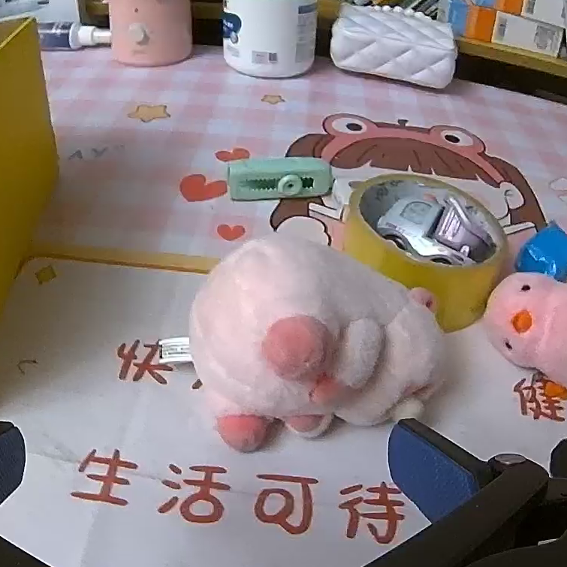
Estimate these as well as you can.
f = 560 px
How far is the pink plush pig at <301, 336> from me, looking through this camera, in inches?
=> roughly 6.9 in
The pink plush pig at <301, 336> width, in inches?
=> roughly 2.8 in
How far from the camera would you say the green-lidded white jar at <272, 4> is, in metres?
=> roughly 0.456 m
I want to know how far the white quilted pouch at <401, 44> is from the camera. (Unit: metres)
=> roughly 0.472 m
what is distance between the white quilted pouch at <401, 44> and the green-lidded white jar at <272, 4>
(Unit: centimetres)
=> roughly 12.8 cm
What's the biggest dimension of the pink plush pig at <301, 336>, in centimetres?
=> roughly 9.9 cm
